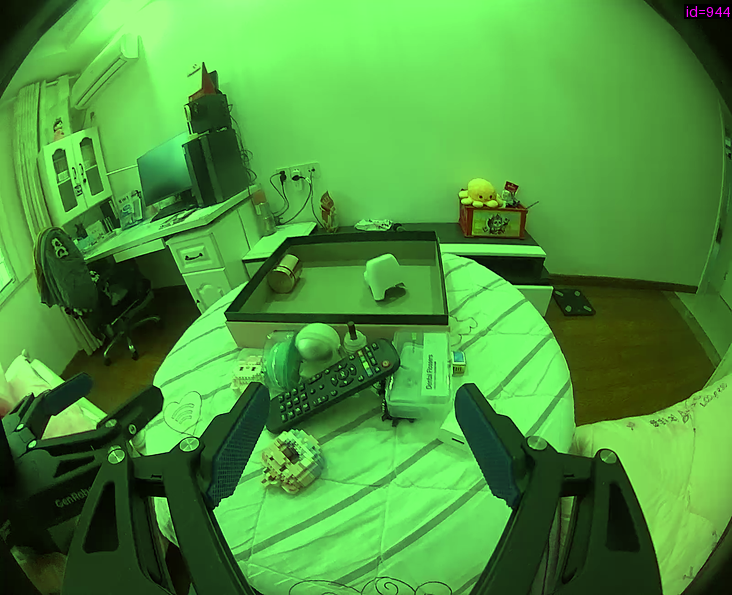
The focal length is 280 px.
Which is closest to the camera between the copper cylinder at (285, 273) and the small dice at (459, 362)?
the small dice
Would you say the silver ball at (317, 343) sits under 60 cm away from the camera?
yes
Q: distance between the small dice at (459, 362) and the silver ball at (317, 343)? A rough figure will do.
15 cm
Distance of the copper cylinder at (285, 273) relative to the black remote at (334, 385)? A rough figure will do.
24 cm
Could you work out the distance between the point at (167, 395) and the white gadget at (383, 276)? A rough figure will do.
35 cm
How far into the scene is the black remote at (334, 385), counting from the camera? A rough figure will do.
26 cm
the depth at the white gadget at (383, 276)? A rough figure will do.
40 cm
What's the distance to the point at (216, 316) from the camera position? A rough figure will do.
44 cm
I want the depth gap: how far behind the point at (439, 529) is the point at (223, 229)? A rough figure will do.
100 cm
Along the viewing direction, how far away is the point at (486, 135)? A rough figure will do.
112 cm
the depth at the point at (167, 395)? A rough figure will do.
30 cm
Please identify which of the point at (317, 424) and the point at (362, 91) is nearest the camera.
the point at (317, 424)
